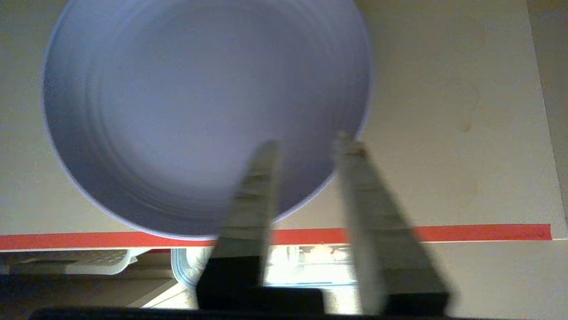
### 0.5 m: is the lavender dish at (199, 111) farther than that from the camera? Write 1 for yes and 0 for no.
0

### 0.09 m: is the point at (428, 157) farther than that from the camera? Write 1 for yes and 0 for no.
1

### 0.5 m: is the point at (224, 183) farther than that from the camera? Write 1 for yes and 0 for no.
0

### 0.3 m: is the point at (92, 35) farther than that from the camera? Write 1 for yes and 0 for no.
0

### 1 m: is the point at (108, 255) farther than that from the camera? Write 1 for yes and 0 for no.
0

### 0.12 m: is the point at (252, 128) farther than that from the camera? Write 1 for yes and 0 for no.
1

